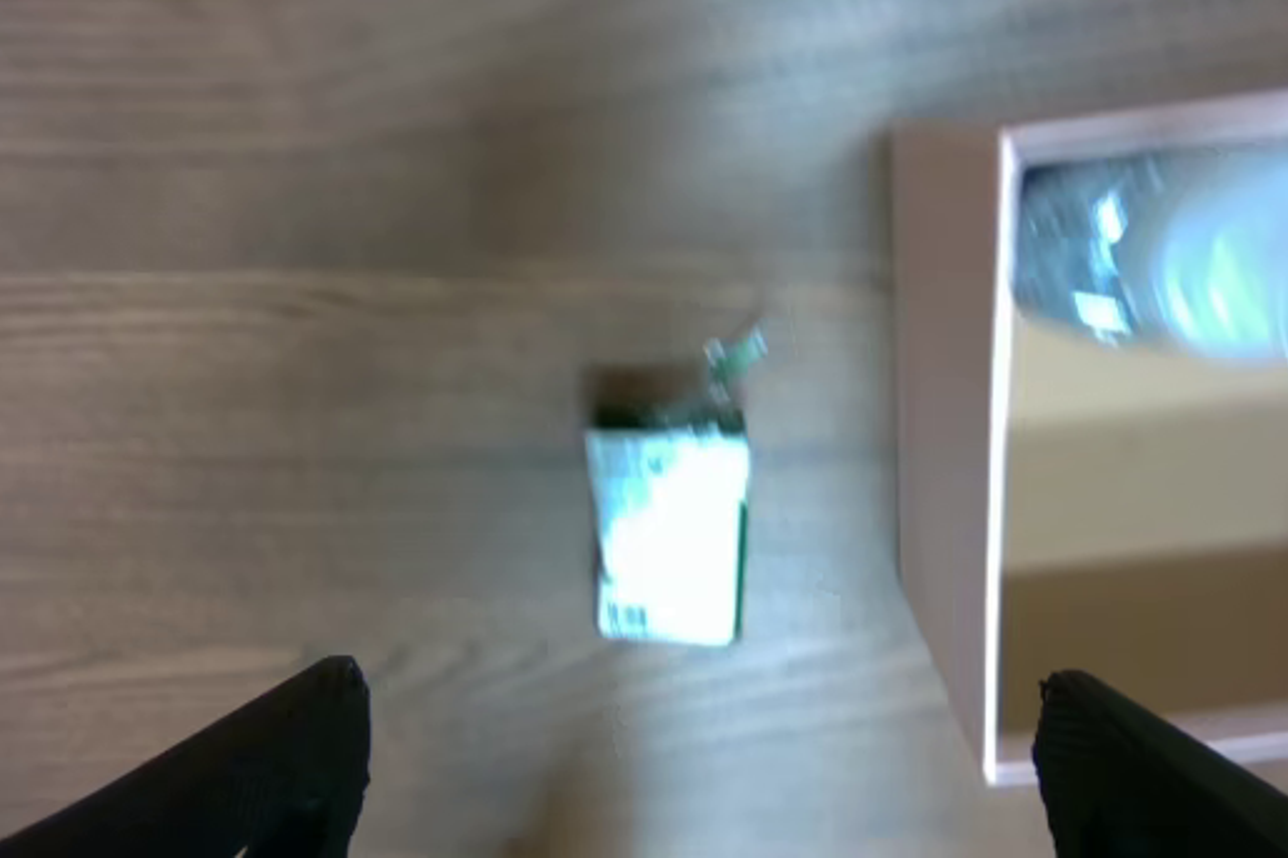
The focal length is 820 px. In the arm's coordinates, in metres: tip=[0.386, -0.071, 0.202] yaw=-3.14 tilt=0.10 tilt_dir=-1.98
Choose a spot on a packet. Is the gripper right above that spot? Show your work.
Packet: at (669, 534)
Going straight down, the gripper lands at: (685, 297)
Gap right in the image ≈ -0.006 m
Gap up in the image ≈ -0.081 m
Image right, in the arm's axes = (cos(yaw), sin(yaw)) = (cos(-3.14), sin(-3.14)) = (-1.000, -0.002)
Image up, in the arm's axes = (-sin(yaw), cos(yaw)) = (0.002, -1.000)
Move = gap right * image right + gap up * image up = -0.006 * (-1.000, -0.002) + (-0.081) * (0.002, -1.000) = (0.006, 0.081) m
Goal = tip + move = (0.386, -0.071) + (0.006, 0.081) = (0.392, 0.010) m
Length of the move = sqrt(0.006^2 + 0.081^2) = 0.081 m
Lined up (within 0.02 m)? 0.081 >= 0.02, so no
